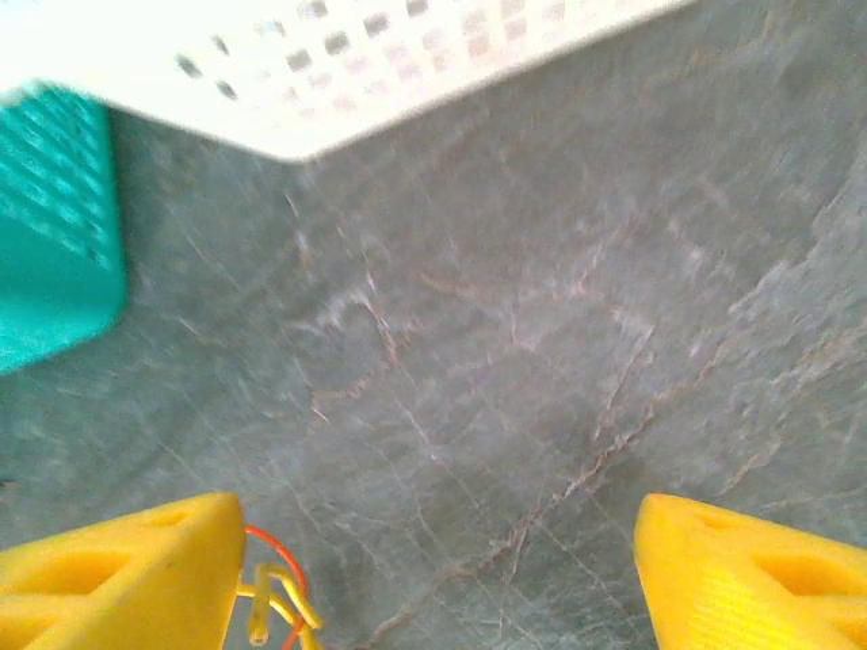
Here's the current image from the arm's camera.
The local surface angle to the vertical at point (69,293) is 16 degrees.
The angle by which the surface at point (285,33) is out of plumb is 18 degrees.
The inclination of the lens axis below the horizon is 70 degrees.
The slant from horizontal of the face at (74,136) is 77 degrees.
